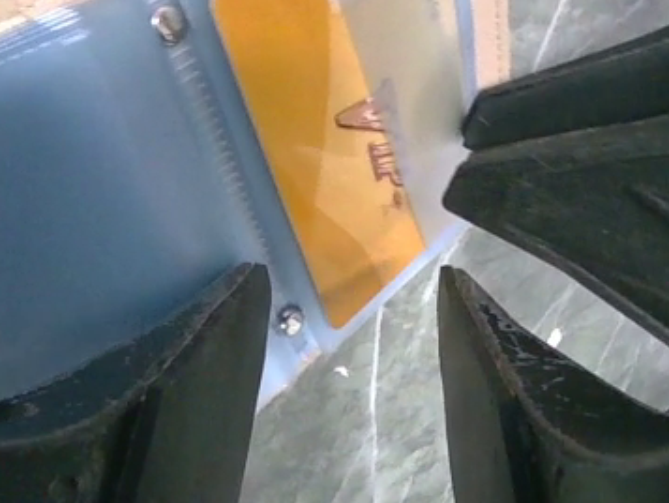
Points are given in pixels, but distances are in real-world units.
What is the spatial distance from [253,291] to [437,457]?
12.0cm

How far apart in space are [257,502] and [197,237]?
0.262ft

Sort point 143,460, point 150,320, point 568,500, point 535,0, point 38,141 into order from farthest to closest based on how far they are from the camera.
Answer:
point 535,0 > point 150,320 > point 38,141 > point 143,460 > point 568,500

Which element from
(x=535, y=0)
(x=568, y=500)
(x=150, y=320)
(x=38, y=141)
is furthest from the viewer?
(x=535, y=0)

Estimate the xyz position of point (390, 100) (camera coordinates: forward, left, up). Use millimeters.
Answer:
(160, -12, 33)

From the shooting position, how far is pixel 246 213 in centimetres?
14.7

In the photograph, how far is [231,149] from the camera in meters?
0.139

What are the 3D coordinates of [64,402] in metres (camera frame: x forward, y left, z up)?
(0.083, 0.029, -0.016)

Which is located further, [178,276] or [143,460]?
[178,276]

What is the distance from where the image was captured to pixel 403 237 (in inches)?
7.01

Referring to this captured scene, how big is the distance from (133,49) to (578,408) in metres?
0.087

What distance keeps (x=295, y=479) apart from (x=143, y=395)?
114mm

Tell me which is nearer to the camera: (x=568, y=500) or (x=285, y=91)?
(x=568, y=500)

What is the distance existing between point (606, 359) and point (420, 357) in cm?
12.2

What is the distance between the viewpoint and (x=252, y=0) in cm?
13.1

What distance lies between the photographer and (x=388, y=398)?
0.208 meters

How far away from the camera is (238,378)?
132mm

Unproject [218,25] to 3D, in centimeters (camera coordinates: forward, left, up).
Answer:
(12.9, 2.1, 4.0)

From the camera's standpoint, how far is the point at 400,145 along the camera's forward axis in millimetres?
166

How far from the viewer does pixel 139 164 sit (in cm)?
12.8

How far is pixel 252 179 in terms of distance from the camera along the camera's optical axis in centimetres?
14.5

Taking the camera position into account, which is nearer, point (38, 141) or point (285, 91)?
point (38, 141)
